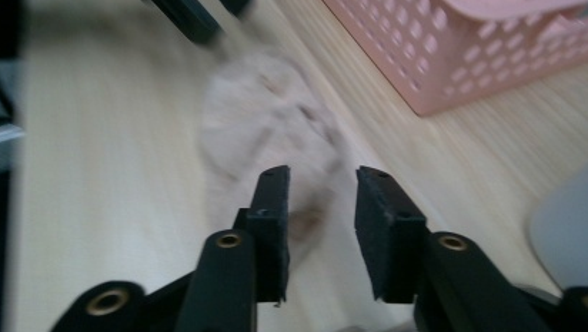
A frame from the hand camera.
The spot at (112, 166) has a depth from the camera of 8 in.
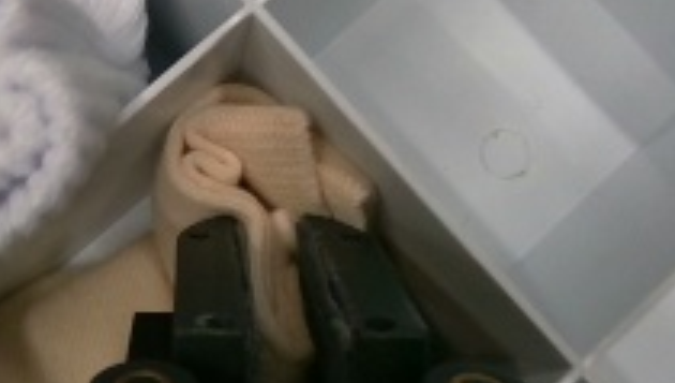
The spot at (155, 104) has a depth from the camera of 4 in.
